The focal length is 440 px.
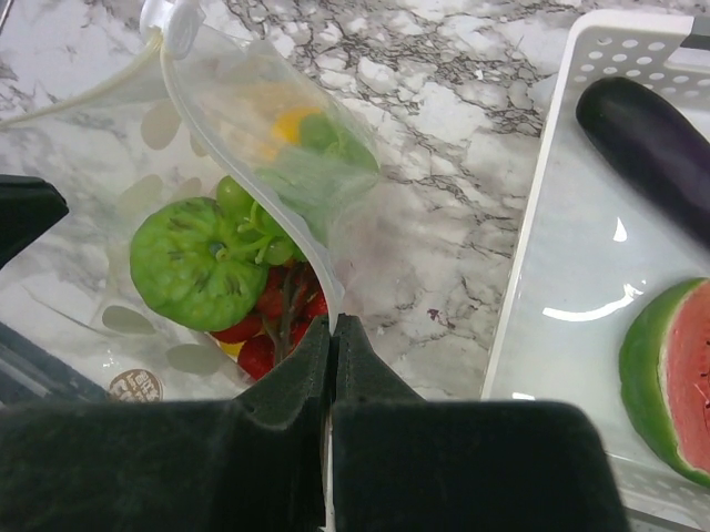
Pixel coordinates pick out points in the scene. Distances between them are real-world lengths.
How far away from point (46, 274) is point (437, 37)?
1.407ft

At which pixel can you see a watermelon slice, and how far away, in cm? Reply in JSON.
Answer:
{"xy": [671, 371], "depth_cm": 28.2}

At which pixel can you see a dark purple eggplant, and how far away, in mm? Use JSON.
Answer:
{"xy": [649, 144], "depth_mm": 279}

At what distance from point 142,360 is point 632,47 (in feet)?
1.493

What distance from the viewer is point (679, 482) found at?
12.28 inches

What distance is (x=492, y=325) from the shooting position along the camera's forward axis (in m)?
0.343

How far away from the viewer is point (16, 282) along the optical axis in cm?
43.3

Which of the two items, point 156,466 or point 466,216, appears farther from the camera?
point 466,216

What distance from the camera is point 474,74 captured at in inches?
13.72

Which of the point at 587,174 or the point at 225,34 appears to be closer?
the point at 587,174

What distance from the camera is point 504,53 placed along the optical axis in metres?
0.344

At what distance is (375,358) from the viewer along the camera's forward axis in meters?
0.102

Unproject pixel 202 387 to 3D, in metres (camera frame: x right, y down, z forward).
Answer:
(-0.141, 0.107, 0.391)

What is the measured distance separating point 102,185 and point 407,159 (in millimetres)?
292

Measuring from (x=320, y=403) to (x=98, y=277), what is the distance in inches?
16.34

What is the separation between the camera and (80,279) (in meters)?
0.418

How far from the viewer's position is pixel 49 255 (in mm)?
425

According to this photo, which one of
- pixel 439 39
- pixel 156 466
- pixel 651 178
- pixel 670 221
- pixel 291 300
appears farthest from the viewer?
pixel 439 39

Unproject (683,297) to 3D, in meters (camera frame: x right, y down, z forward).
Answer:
(0.220, 0.019, 0.291)
